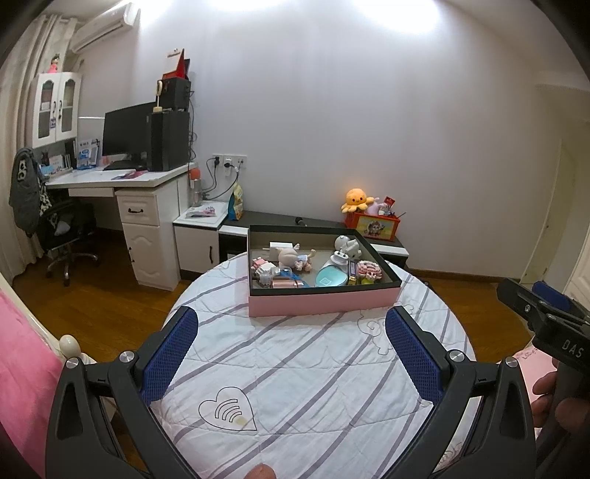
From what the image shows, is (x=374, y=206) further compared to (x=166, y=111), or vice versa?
(x=374, y=206)

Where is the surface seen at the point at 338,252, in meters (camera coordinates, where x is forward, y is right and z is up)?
(0.461, 0.100, -0.020)

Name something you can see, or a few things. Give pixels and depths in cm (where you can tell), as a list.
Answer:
- striped white quilt (295, 368): 28.0 cm
- monitor (125, 136): 119.6 cm
- teal case (329, 276): 41.9 cm
- office chair (62, 235)
- small plush animal (291, 255): 45.6 cm

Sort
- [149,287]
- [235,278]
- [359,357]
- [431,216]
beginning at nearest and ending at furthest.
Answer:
[359,357], [235,278], [149,287], [431,216]

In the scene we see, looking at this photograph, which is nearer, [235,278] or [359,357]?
[359,357]

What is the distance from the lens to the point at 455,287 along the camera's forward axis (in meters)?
1.726

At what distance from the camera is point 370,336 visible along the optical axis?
34.2cm

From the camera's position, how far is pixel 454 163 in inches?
53.57

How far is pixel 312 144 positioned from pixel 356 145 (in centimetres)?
30.2

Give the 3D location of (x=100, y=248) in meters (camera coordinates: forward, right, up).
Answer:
(1.561, -1.750, -0.057)

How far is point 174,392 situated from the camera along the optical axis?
212 mm

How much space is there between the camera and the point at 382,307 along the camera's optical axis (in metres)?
0.408

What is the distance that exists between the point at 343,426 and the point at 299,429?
0.175 ft

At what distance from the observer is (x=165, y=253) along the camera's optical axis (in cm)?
121.6

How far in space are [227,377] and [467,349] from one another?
42.3 cm

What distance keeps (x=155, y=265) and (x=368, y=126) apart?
1.643m

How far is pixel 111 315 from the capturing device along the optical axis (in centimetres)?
102.1

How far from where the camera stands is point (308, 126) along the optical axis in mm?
1339
